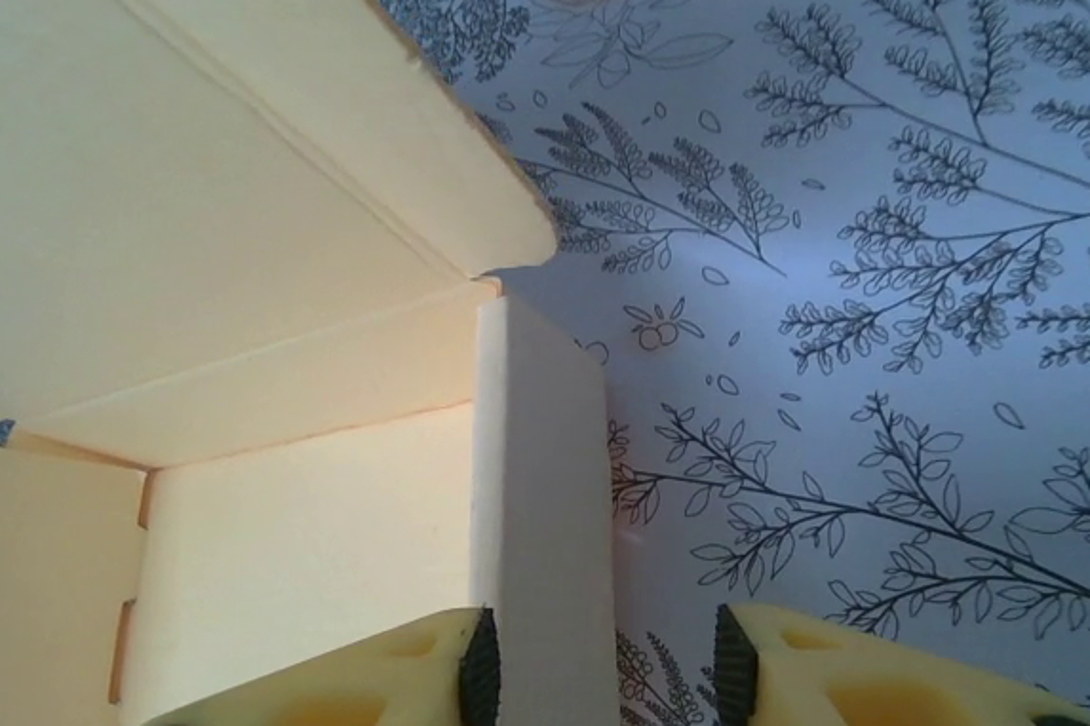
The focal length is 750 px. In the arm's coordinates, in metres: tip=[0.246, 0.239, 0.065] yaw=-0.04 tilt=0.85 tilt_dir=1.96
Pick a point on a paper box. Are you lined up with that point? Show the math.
Paper box: at (248, 352)
Going straight down, the gripper lands at: (725, 623)
Offset right in the image ≈ -0.080 m
Offset up in the image ≈ 0.052 m
Image right, in the arm's axes = (cos(yaw), sin(yaw)) = (cos(-0.04), sin(-0.04)) = (0.999, -0.040)
Image up, in the arm's axes = (-sin(yaw), cos(yaw)) = (0.040, 0.999)
Move = offset right · image right + offset up · image up = -0.080 · (0.999, -0.040) + 0.052 · (0.040, 0.999) = (-0.078, 0.055) m
New position = tip + move = (0.246, 0.239) + (-0.078, 0.055) = (0.168, 0.294) m
Length of the move = √((-0.078)² + 0.055²) = 0.095 m
Lined up (within 0.02 m)? 0.095 ≥ 0.02, so no
